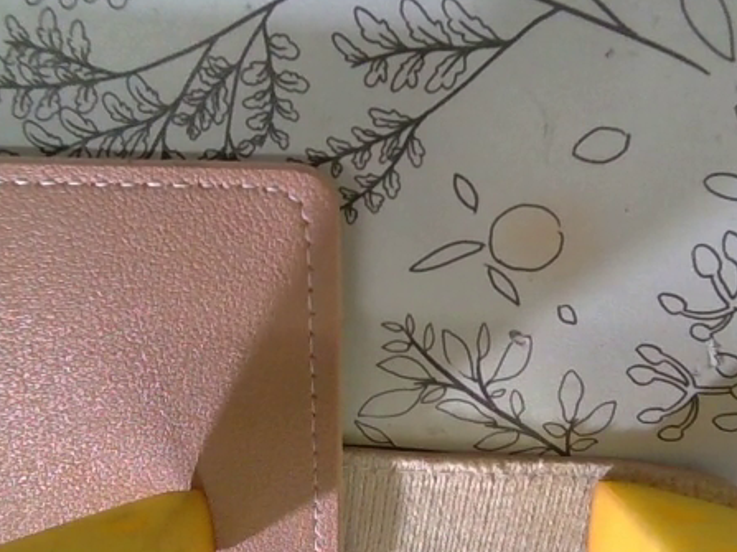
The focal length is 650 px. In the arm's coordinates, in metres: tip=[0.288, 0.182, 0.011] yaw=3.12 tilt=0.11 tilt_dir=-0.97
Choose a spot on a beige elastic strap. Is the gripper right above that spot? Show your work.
Beige elastic strap: pixel (470, 511)
Going straight down, the gripper lands at: (401, 507)
Error right in the picture: about 0.010 m
Error up in the picture: about -0.001 m
Picture right, in the arm's axes = (cos(yaw), sin(yaw)) = (cos(3.12), sin(3.12)) = (-1.000, 0.022)
Picture up, in the arm's axes = (-sin(yaw), cos(yaw)) = (-0.022, -1.000)
Move = error right * picture right + error up * picture up = 0.010 * (-1.000, 0.022) + (-0.001) * (-0.022, -1.000) = (-0.010, 0.001) m
Target = tip + move = (0.288, 0.182) + (-0.010, 0.001) = (0.278, 0.183) m
Distance to move = sqrt((-0.010)^2 + 0.001^2) = 0.010 m
Lined up (within 0.02 m)? 0.010 < 0.02, so yes
